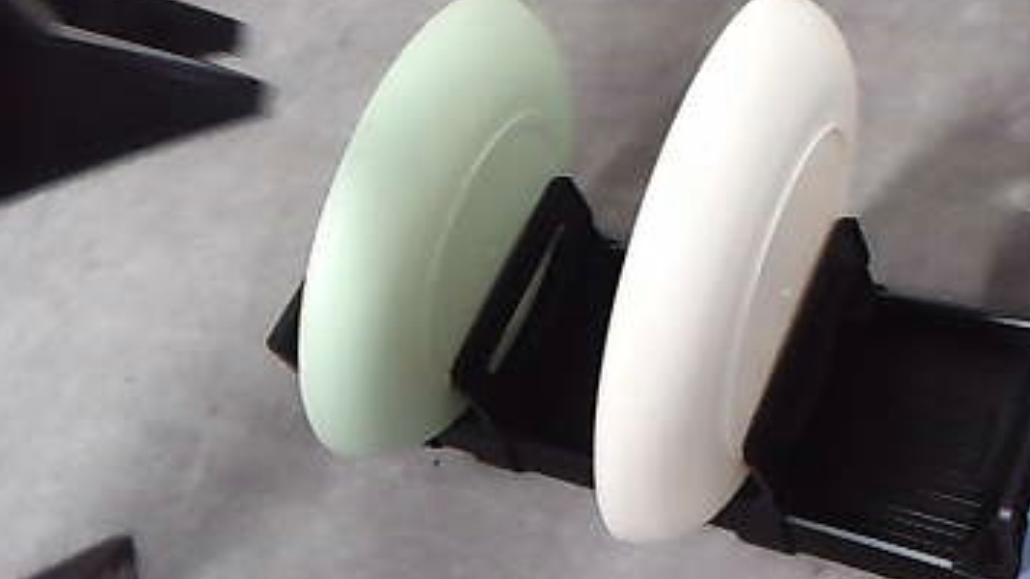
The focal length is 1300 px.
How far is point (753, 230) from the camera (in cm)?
38.4
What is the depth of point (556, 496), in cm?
56.5
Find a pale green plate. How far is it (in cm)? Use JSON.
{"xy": [461, 137], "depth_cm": 47.6}
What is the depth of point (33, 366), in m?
0.752
